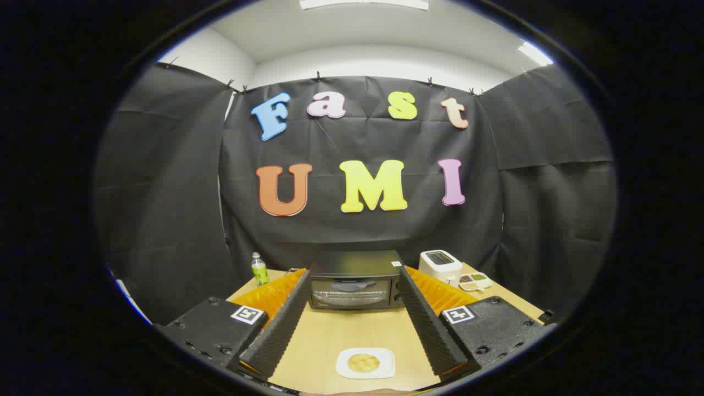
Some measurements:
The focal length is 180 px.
From where the camera sits, does the spot at (293, 226) lie nearer than the small divided dish located at (475, 281)? Answer yes or no. -> No.
how far away is the white toaster located at (440, 264) from the camera in this shot -> About 22.7 inches from the camera.
Is the wooden table located at (330, 335) at less than 9 inches from the camera? Answer yes or no. -> No.
The spot at (377, 303) or the spot at (399, 197): which one is nearer the camera? -> The closer one is the spot at (377, 303).
